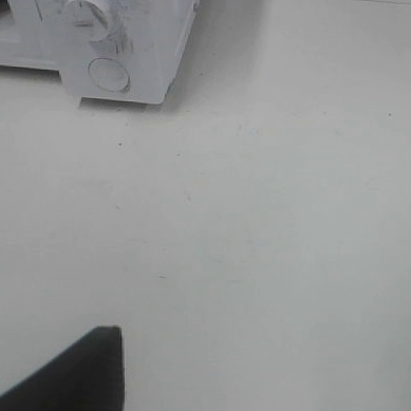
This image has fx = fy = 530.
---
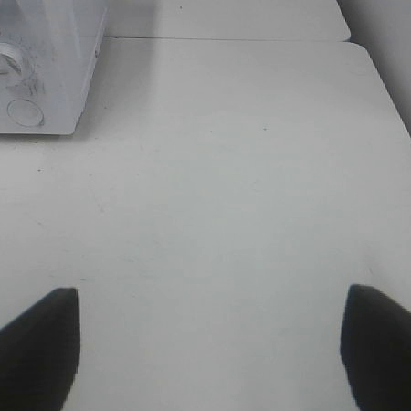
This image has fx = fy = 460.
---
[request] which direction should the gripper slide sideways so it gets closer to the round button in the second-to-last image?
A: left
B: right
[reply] A: left
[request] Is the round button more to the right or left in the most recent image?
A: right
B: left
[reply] B: left
